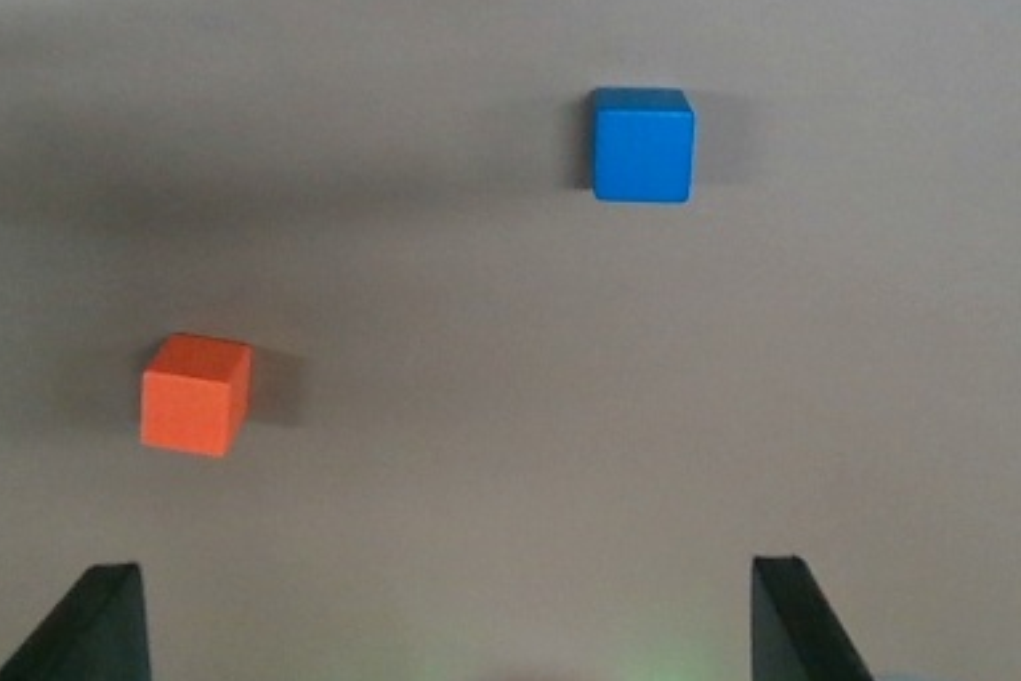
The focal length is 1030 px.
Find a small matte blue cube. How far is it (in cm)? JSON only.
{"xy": [644, 123], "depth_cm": 52.0}
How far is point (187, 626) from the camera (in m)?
0.70
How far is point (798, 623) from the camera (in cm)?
13.0
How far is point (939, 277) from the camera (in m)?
0.59
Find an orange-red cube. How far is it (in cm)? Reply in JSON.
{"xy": [200, 376], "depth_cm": 58.7}
